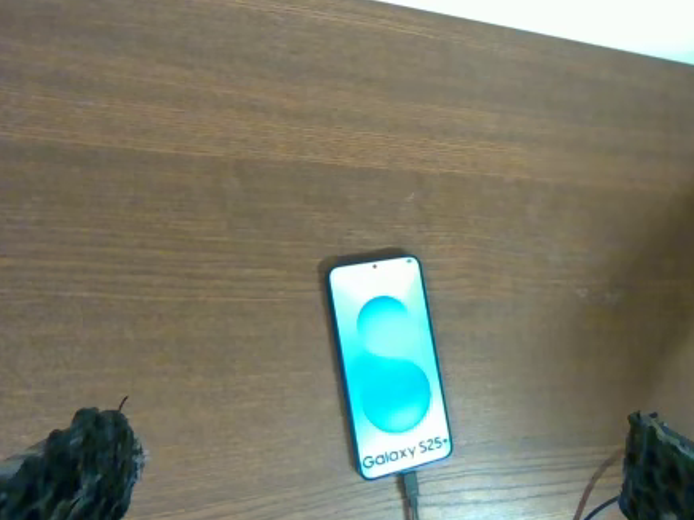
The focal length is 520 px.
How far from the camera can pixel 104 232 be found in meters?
0.359

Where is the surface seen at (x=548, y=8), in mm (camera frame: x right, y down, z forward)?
(180, -225, 447)

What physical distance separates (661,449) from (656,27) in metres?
0.525

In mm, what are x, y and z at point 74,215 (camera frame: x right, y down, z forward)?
(-179, -29, 356)

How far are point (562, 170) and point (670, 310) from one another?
6.99 inches

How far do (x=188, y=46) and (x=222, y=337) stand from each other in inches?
8.51

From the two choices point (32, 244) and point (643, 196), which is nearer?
point (32, 244)

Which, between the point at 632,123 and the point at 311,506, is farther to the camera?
the point at 632,123

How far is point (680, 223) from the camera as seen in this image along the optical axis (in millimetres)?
500

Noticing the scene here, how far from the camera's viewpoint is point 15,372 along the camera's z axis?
13.16 inches

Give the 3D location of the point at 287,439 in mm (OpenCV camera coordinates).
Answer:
(-41, 128, 370)

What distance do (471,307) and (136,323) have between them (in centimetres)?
25.3

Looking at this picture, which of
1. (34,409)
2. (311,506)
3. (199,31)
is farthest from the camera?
(199,31)

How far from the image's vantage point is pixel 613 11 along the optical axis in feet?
1.474

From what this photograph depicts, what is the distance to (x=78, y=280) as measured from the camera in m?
0.351

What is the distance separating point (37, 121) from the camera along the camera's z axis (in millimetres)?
359

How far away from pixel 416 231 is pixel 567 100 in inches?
8.37

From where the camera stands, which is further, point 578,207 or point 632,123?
point 632,123

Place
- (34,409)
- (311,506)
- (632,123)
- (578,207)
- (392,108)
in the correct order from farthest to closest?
(632,123)
(578,207)
(392,108)
(311,506)
(34,409)

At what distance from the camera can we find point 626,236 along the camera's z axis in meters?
0.478

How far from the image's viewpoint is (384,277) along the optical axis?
39.7 cm

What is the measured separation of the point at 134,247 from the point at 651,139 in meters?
0.492

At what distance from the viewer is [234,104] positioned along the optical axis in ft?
1.298
